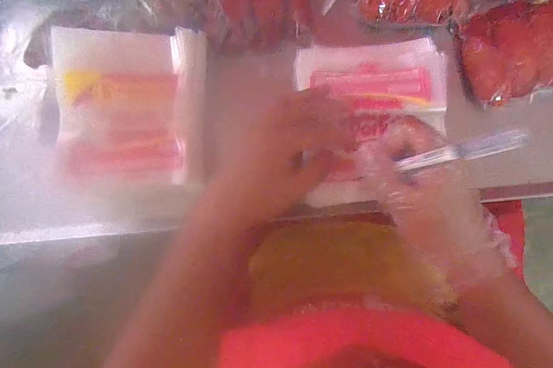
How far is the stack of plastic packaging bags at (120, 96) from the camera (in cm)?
35.3
